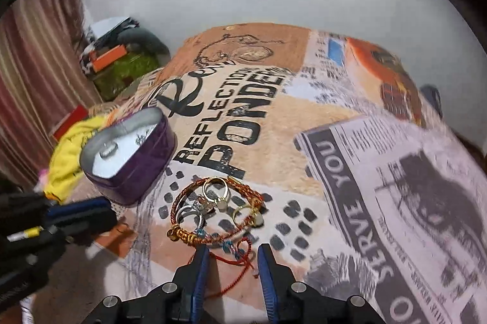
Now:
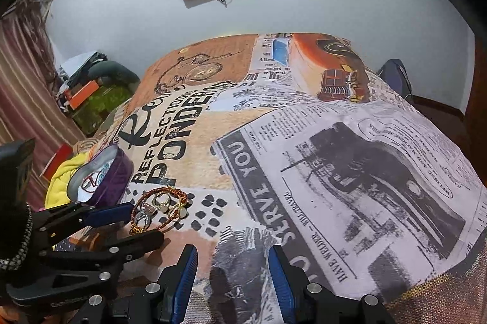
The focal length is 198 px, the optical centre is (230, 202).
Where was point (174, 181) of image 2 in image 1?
[242, 172]
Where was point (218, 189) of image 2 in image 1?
[305, 194]
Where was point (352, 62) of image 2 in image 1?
[405, 81]
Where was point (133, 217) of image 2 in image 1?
[175, 211]
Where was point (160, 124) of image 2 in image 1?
[218, 96]
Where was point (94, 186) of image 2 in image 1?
[121, 156]
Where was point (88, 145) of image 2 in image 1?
[106, 109]
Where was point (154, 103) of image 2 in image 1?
[204, 72]
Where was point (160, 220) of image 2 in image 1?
[221, 224]
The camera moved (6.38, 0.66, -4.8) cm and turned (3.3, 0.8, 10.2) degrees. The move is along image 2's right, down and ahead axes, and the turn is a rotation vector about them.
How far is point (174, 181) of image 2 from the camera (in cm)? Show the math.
Same point in image 1: (242, 172)
Lens distortion: small
With the camera's turn undone = (242, 172) rotated by (-3.3, -0.8, -10.2) degrees = (235, 182)
Parallax in x = 235 - 174 = 61 px
Pixels from centre = 235 - 230 = 5 px
Depth = (focal length · move right - pixels from centre · move ahead) / parallax = (198 · 6.38 - 5 · (-4.8)) / 61 = (1263.24 - (-24)) / 61 = 1287.24 / 61 = 21.1 cm
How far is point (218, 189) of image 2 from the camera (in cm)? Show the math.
Same point in image 1: (305, 194)
Lens distortion: small
With the camera's turn undone = (305, 194) rotated by (-3.3, -0.8, -10.2) degrees = (300, 193)
Parallax in x = 300 - 218 = 82 px
Pixels from centre = 300 - 230 = 70 px
Depth = (focal length · move right - pixels from centre · move ahead) / parallax = (198 · 6.38 - 70 · (-4.8)) / 82 = (1263.24 - (-336)) / 82 = 1599.24 / 82 = 19.5 cm
